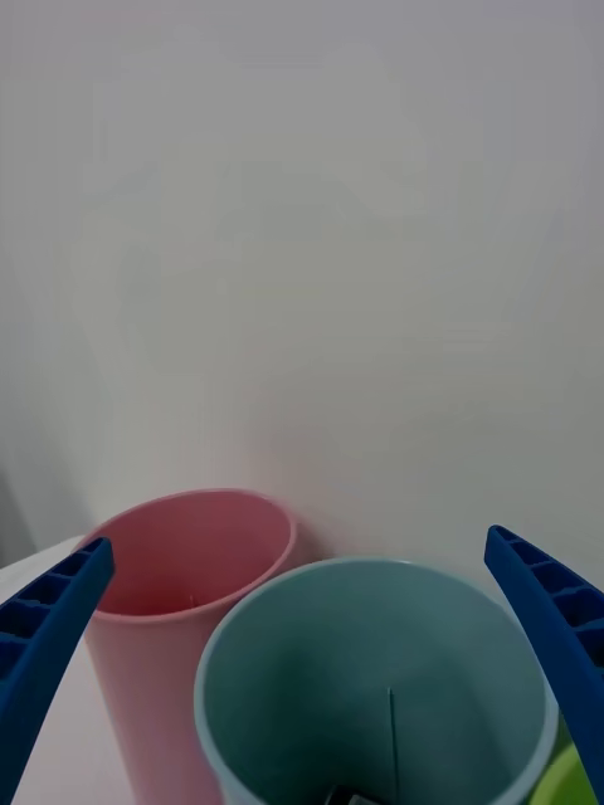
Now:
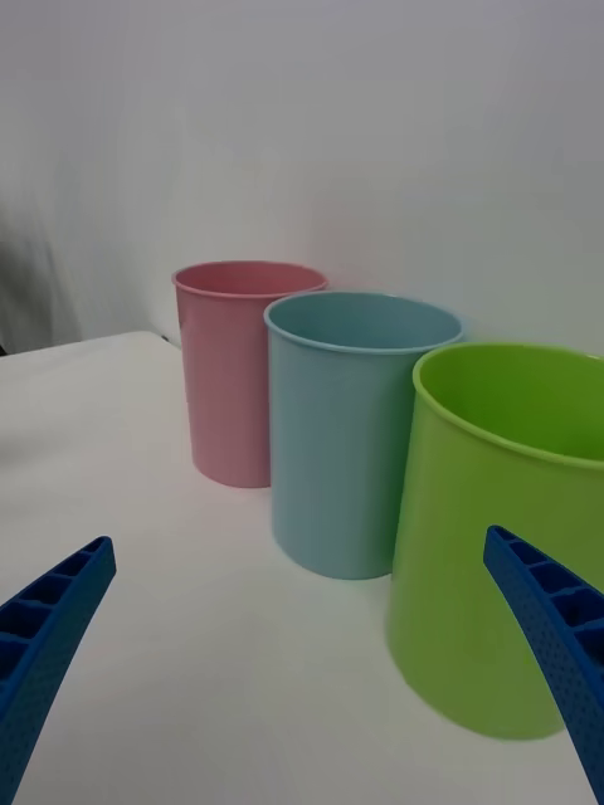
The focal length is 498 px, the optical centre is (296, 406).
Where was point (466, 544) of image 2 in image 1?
out of view
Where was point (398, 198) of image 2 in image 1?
[379, 410]
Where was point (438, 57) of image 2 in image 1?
[406, 230]
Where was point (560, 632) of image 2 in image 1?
on the gripper
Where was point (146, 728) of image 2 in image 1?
out of view
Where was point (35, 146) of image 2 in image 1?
out of view
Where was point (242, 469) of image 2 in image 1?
out of view
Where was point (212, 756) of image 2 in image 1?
out of view
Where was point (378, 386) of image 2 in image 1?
out of view
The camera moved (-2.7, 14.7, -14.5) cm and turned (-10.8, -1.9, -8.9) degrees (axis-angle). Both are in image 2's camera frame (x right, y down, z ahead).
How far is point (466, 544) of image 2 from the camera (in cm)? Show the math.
Same point in image 1: out of view, so can't triangulate
Depth ≈ 27.8 cm
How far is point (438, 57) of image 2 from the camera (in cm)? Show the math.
Same point in image 1: (406, 230)
Lens distortion: too large to triangulate
Depth ≈ 39.4 cm
